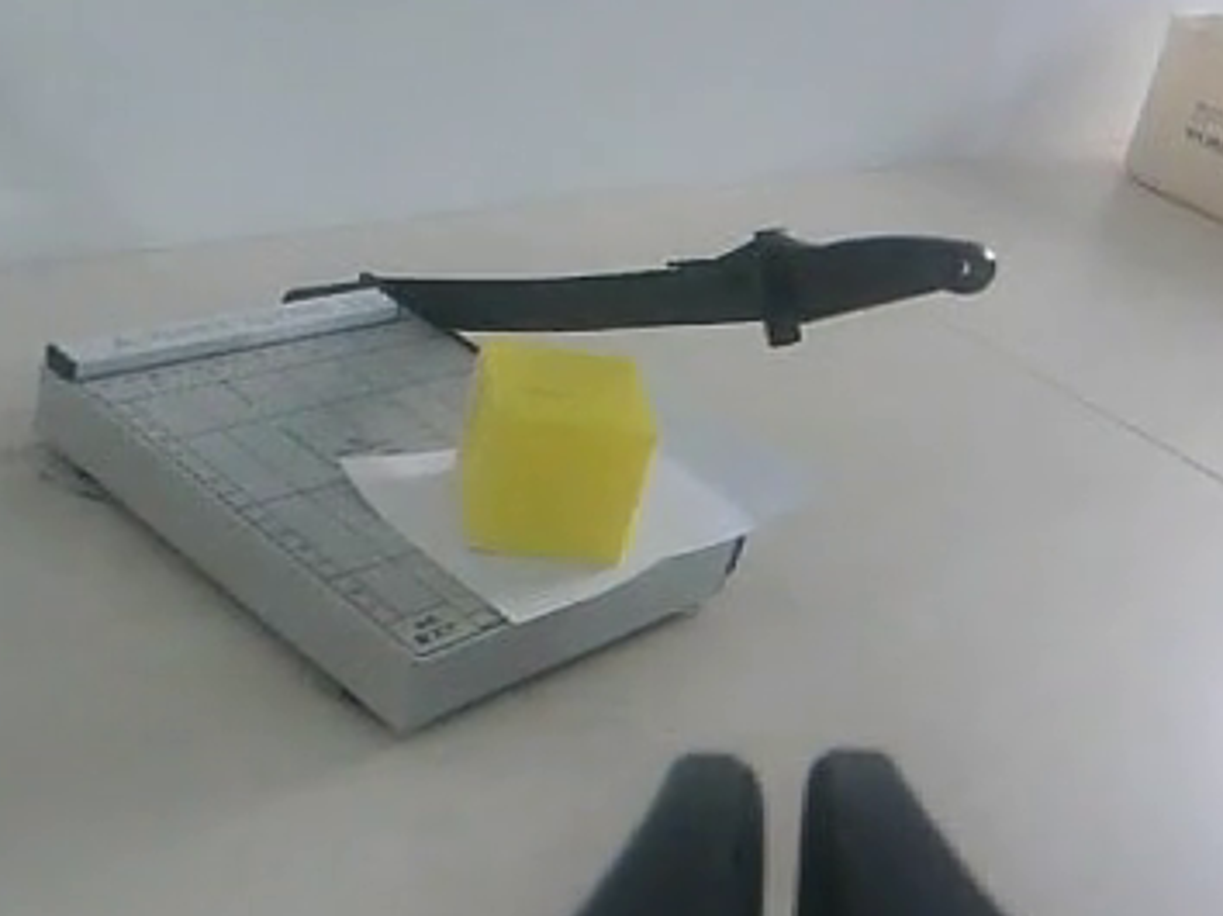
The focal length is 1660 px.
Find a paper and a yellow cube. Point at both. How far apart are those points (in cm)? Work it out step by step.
Paper: pixel (689, 513), depth ≈ 69.7 cm
Yellow cube: pixel (561, 433), depth ≈ 61.4 cm
Gap in the image plane ≈ 5.3 cm
Depth gap = 69.7 - 61.4 = 8.3 cm
Distance = √(gap in the image plane² + depth gap²) = √(5.3² + 8.3²) = 9.8 cm
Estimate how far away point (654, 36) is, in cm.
105.4
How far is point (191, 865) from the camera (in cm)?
51.2
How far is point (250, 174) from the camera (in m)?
0.873
